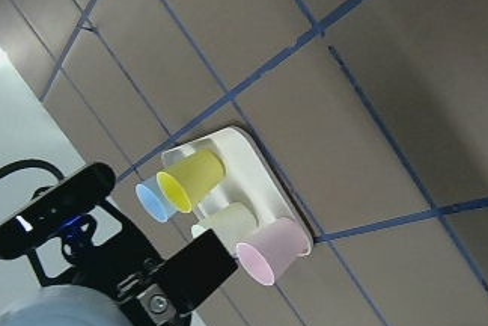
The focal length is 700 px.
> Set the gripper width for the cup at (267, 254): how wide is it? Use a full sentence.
A grasp on the cup at (267, 254) requires a jaw opening of about 6.7 cm.
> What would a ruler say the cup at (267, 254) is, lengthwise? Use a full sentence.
The object referred to as the cup at (267, 254) is roughly 10.1 cm long.
